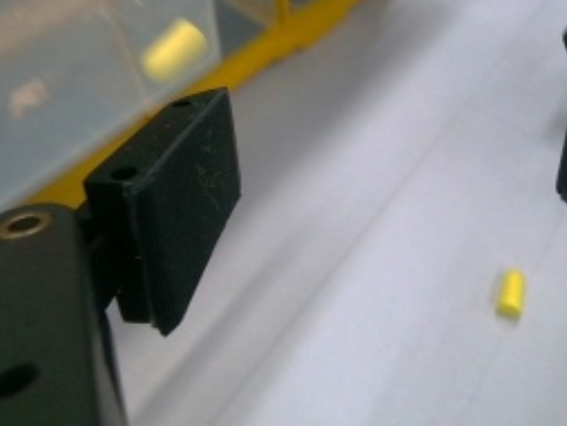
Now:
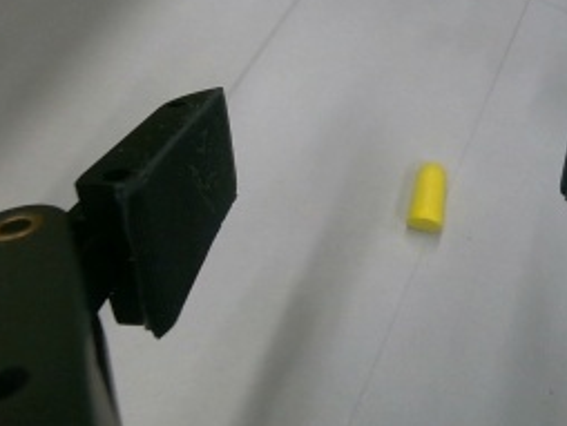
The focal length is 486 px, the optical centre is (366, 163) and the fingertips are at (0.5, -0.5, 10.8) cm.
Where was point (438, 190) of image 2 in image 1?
[519, 287]
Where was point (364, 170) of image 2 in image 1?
[467, 269]
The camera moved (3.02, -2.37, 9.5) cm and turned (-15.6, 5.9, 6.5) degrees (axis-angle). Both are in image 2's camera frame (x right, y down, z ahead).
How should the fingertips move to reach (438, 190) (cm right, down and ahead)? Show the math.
In image 1: (519, 287)
Lens distortion: small
Without the rotation = (519, 287) rotated by (15.6, -5.9, -6.5) degrees = (467, 137)
Parallax in y = 137 - 190 = -53 px
Pixels from centre = 137 - 163 = -26 px
Depth = (focal length · move down - pixels from centre · move ahead) / parallax = (486 · (-2.37) - (-26) · 9.5) / (-53) = (-1151.82 - (-247)) / (-53) = -904.82 / (-53) = 17.1 cm
Right of the camera = (x - centre x) · depth / focal length = (438 - 366) · 17.1 / 486 = 2.5 cm
Down from the camera = (y - centre y) · depth / focal length = (190 - 163) · 17.1 / 486 = 1.0 cm
From the fingertips = (right, down, depth) - fingertips = (2.5, 1.0, 17.1) - (0.5, -0.5, 10.8) = (2.0, 1.5, 6.3) cm
Between the fingers? no
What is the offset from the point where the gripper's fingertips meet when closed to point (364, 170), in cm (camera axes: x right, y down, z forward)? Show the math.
In image 1: (467, 269)
Lens distortion: small
Without the rotation = (467, 269) rotated by (15.6, -5.9, -6.5) degrees = (418, 126)
Parallax in x = 418 - 364 = 54 px
Pixels from centre = 418 - 366 = 52 px
Depth = (focal length · move right - pixels from centre · move ahead) / parallax = (486 · 3.02 - 52 · 9.5) / 54 = (1467.72 - 494) / 54 = 973.72 / 54 = 18.0 cm
Right of the camera = (x - centre x) · depth / focal length = (364 - 366) · 18.0 / 486 = -0.1 cm
Down from the camera = (y - centre y) · depth / focal length = (170 - 163) · 18.0 / 486 = 0.3 cm
From the fingertips = (right, down, depth) - fingertips = (-0.1, 0.3, 18.0) - (0.5, -0.5, 10.8) = (-0.6, 0.8, 7.2) cm
Between the fingers? no
